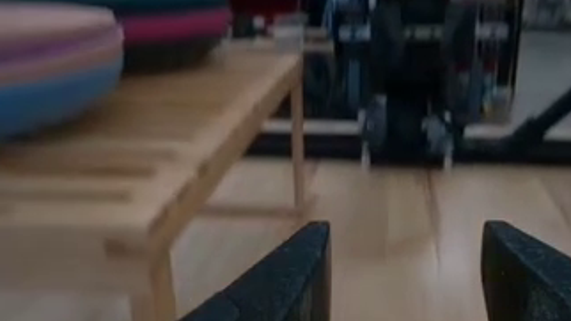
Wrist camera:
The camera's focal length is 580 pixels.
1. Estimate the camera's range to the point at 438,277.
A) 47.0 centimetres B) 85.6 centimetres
A
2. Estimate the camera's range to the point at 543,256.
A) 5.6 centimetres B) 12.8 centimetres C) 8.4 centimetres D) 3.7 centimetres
C
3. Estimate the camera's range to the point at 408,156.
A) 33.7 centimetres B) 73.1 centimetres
B
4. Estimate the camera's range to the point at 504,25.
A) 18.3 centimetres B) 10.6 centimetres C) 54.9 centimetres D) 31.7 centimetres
C
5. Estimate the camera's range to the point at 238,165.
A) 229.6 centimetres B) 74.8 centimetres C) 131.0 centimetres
B
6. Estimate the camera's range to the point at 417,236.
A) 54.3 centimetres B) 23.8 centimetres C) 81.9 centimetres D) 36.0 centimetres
A
